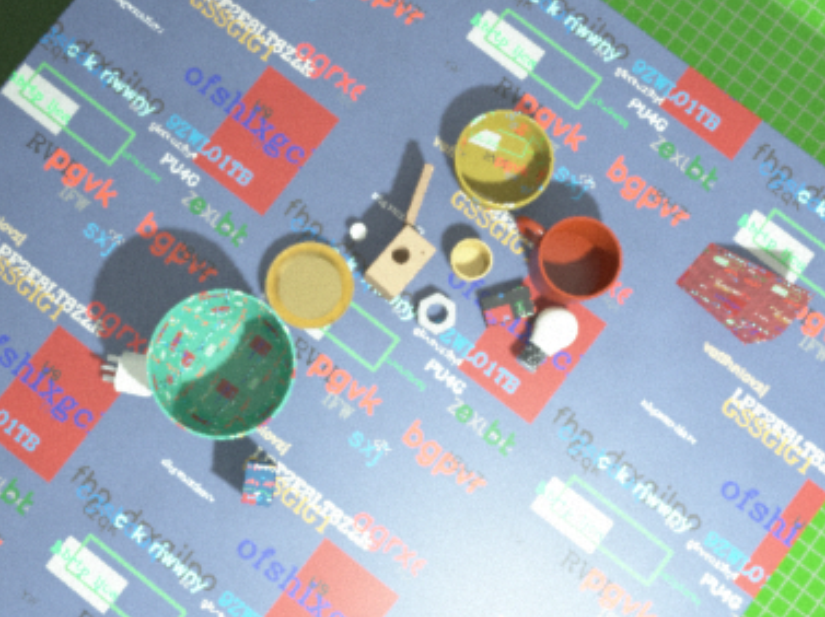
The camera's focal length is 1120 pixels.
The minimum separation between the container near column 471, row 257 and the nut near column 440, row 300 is 1.1in.
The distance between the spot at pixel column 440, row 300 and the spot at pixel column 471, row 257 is 2.5in.
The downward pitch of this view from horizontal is 83 deg.
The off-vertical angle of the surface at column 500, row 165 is 90 deg.
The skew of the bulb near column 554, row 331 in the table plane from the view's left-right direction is 51 deg.
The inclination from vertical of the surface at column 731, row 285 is 49 deg.
